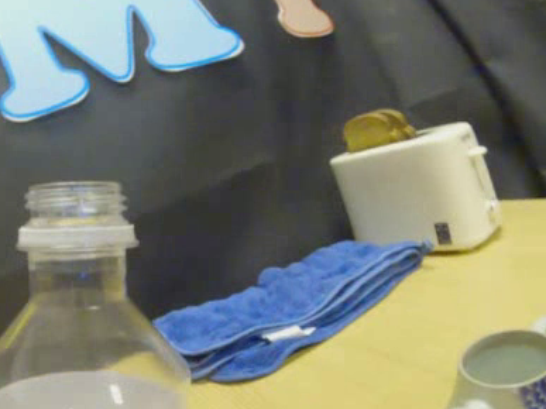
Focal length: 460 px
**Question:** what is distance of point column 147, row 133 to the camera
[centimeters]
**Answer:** approximately 63.2 centimeters

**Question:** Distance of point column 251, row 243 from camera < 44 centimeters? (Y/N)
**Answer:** N

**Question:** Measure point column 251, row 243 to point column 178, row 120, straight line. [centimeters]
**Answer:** approximately 23.6 centimeters

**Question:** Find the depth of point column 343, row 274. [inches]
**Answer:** approximately 23.6 inches

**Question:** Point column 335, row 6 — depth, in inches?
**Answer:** approximately 35.5 inches

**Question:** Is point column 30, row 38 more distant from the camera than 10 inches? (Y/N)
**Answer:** Y

